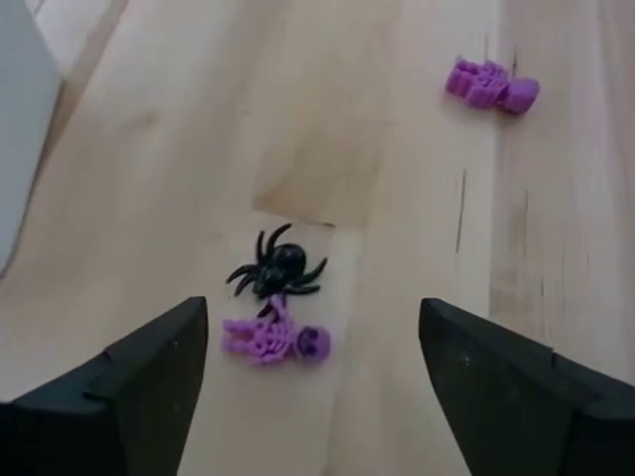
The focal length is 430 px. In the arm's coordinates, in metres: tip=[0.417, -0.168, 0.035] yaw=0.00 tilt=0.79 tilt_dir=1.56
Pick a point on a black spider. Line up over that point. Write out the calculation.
Black spider: pixel (278, 270)
Where the gripper would land: (308, 338)
Error right in the picture ≈ -0.009 m
Error up in the picture ≈ 0.024 m
Picture right, in the arm's axes = (cos(yaw), sin(yaw)) = (cos(0.00), sin(0.00)) = (1.000, 0.000)
Picture up, in the arm's axes = (-sin(yaw), cos(yaw)) = (0.000, 1.000)
Move = error right * picture right + error up * picture up = -0.009 * (1.000, 0.000) + 0.024 * (0.000, 1.000) = (-0.009, 0.024) m
New position = tip + move = (0.417, -0.168) + (-0.009, 0.024) = (0.408, -0.144) m
Length of the move = sqrt((-0.009)^2 + 0.024^2) = 0.026 m
Lined up already (within 0.02 m)? 0.026 >= 0.02, so no
